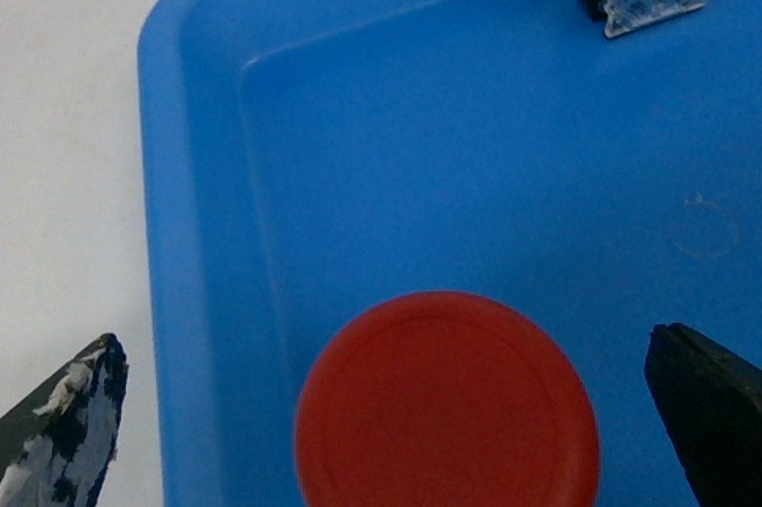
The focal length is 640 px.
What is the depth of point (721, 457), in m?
0.08
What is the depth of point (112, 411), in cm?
9.7
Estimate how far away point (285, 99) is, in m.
0.21
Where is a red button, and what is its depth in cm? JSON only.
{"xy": [447, 436], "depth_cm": 7.9}
